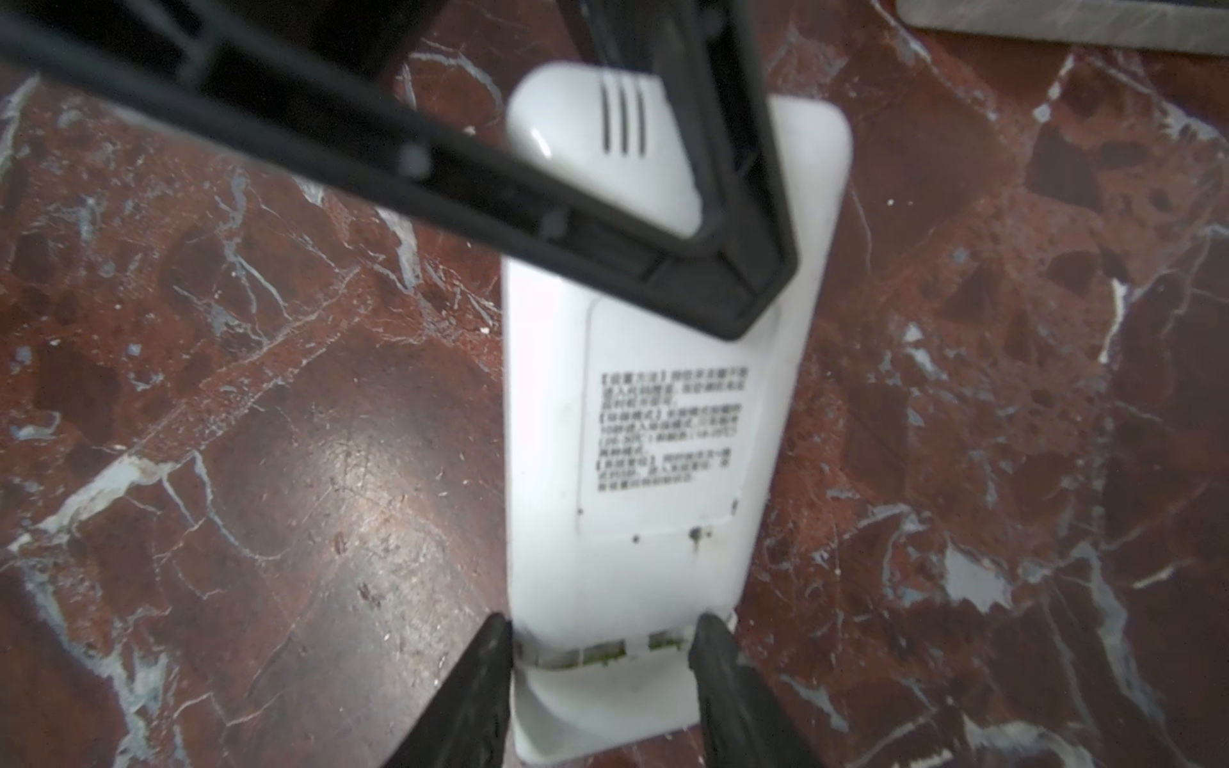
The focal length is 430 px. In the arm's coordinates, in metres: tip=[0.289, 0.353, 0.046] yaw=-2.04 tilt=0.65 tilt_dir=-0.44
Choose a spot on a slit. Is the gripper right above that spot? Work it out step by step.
Slit: pixel (602, 655)
Spot straight below the gripper: (593, 634)
Offset right in the image ~ 0.002 m
Offset up in the image ~ -0.002 m
Image right, in the arm's axes = (cos(yaw), sin(yaw)) = (cos(-2.04), sin(-2.04)) = (-0.452, -0.892)
Image up, in the arm's axes = (-sin(yaw), cos(yaw)) = (0.892, -0.452)
Move = offset right * image right + offset up * image up = 0.002 * (-0.452, -0.892) + (-0.002) * (0.892, -0.452) = (-0.003, -0.001) m
New position = tip + move = (0.289, 0.353) + (-0.003, -0.001) = (0.286, 0.352) m
Distance to move = sqrt((-0.003)**2 + (-0.001)**2) = 0.003 m
Lined up (within 0.02 m)? 0.003 < 0.02, so yes
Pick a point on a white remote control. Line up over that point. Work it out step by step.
White remote control: pixel (651, 432)
Spot straight below the gripper: (593, 634)
Offset right in the image ~ 0.011 m
Offset up in the image ~ 0.038 m
Image right, in the arm's axes = (cos(yaw), sin(yaw)) = (cos(-2.04), sin(-2.04)) = (-0.452, -0.892)
Image up, in the arm's axes = (-sin(yaw), cos(yaw)) = (0.892, -0.452)
Move = offset right * image right + offset up * image up = 0.011 * (-0.452, -0.892) + 0.038 * (0.892, -0.452) = (0.029, -0.027) m
New position = tip + move = (0.289, 0.353) + (0.029, -0.027) = (0.318, 0.326) m
Distance to move = sqrt(0.029**2 + (-0.027)**2) = 0.040 m
Lined up to begin with (within 0.02 m)? 0.040 >= 0.02, so no
